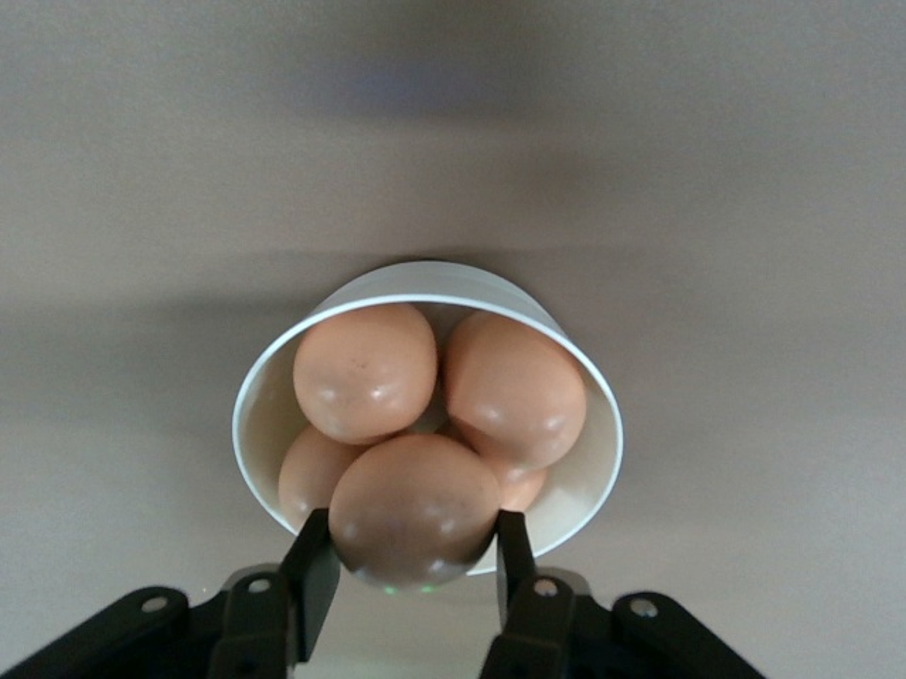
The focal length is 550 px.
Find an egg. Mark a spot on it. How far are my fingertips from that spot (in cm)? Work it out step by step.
Where the fingertips would meet: pixel (420, 541), depth ≈ 16.4 cm
Egg: pixel (365, 364), depth ≈ 14.6 cm
Forward = object depth − fingertip depth = 14.6 − 16.4 = -1.8 cm
Right of the fingertips ≈ -1.3 cm
Down from the fingertips ≈ -5.4 cm
Distance = √(forward² + right² + down²) = √((-1.8)² + (-1.3)² + (-5.4)²) = 5.8 cm
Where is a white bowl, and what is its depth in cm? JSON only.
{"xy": [445, 289], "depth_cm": 14.6}
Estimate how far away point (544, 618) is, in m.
0.106
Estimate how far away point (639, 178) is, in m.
0.165
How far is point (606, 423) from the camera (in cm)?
17.0
